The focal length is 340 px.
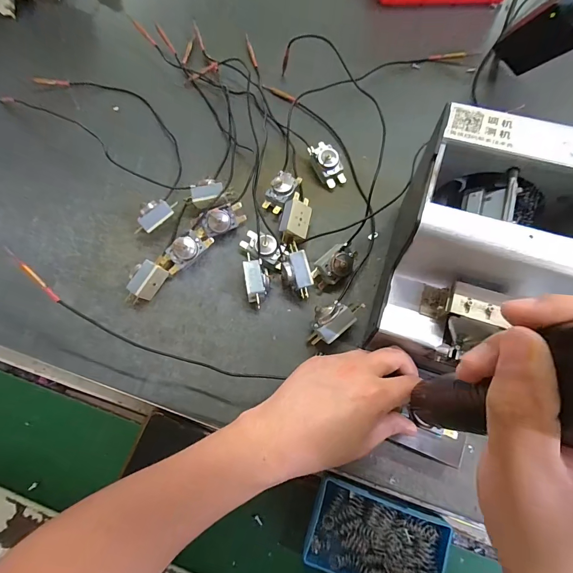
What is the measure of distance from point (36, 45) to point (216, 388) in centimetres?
67.3

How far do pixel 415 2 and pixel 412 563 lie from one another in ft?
2.28

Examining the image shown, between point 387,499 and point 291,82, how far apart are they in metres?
0.53

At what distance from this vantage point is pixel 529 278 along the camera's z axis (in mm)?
249

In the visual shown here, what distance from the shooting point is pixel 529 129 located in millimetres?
254

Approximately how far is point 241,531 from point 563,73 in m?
0.67

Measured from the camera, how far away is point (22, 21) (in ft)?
1.91

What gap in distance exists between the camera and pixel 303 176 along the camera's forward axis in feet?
1.40

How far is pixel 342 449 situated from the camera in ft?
0.79

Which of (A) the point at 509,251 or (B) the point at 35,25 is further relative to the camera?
(B) the point at 35,25

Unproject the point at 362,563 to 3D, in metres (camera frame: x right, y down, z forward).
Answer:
(0.065, 0.237, 0.292)

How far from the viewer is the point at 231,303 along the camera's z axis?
37.4 centimetres

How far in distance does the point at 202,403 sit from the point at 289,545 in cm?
15.2

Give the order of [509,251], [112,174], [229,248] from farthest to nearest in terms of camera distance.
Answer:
[112,174]
[229,248]
[509,251]

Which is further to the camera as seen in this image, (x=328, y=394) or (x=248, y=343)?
(x=248, y=343)

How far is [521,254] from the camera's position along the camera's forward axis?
227 millimetres

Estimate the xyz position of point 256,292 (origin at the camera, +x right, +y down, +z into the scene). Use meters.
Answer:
(-0.030, 0.006, 0.350)

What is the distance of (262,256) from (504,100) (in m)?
0.39

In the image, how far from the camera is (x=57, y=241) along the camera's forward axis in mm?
414

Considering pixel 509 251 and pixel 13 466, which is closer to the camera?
pixel 509 251

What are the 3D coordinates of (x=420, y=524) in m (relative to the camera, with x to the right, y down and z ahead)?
(0.117, 0.208, 0.298)

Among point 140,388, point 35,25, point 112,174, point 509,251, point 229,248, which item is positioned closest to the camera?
point 509,251

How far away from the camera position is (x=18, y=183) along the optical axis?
1.457 ft
